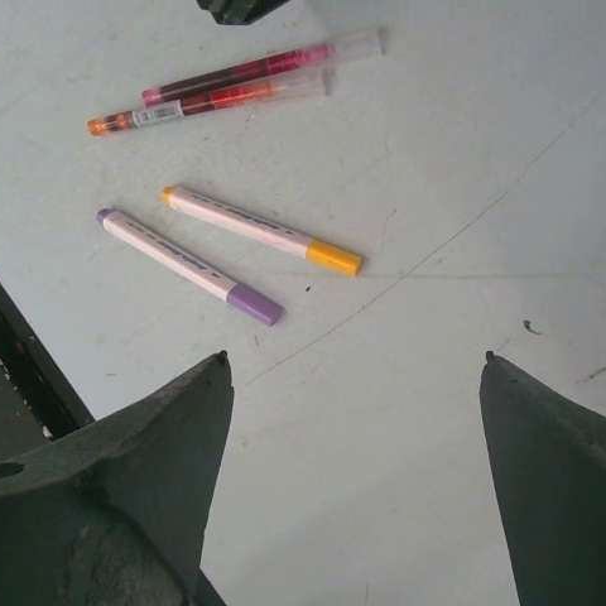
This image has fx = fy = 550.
- the marker seen at (123, 227) camera range: 0.318 m
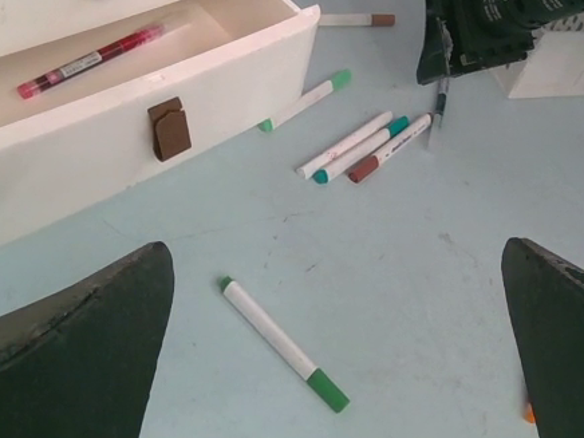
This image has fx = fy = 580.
- the marker seen at (240, 299) camera range: 0.409 m
